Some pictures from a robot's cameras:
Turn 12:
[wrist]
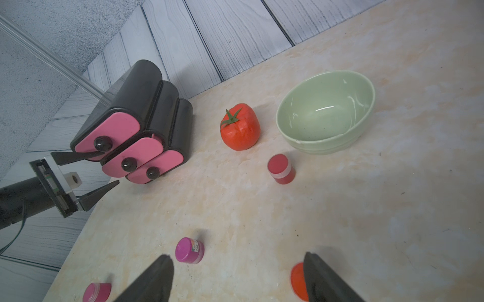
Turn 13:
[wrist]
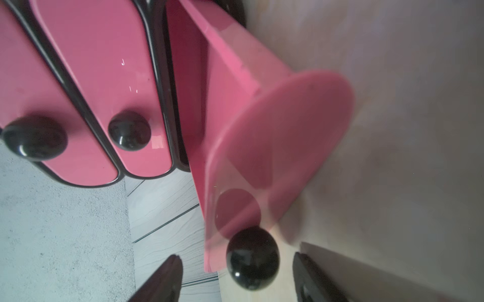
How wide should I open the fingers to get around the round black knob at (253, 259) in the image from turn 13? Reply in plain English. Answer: Around 0.027 metres, I'd say.
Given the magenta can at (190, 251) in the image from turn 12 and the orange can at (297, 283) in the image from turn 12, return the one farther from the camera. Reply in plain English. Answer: The magenta can is the more distant one.
